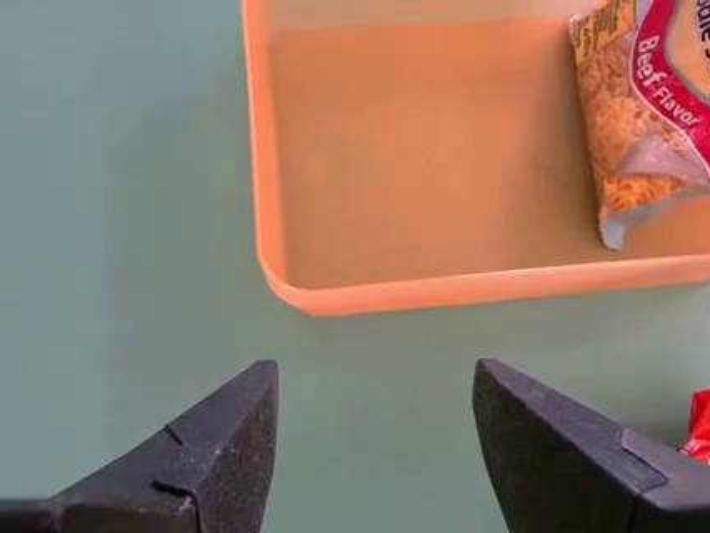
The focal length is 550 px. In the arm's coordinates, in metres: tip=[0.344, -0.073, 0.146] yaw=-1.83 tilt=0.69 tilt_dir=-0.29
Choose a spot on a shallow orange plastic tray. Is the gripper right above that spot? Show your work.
Shallow orange plastic tray: at (425, 185)
Where the gripper would land: (354, 445)
Gap right in the picture ≈ 0.038 m
Gap up in the picture ≈ 0.133 m
Picture right, in the arm's axes = (cos(yaw), sin(yaw)) = (cos(-1.83), sin(-1.83)) = (-0.256, -0.967)
Picture up, in the arm's axes = (-sin(yaw), cos(yaw)) = (0.967, -0.256)
Move = gap right × picture right + gap up × picture up = 0.038 × (-0.256, -0.967) + 0.133 × (0.967, -0.256) = (0.119, -0.071) m
Target = tip + move = (0.344, -0.073) + (0.119, -0.071) = (0.463, -0.144) m
Distance to move = √(0.119² + (-0.071)²) = 0.139 m
Lined up (within 0.02 m)? 0.139 ≥ 0.02, so no
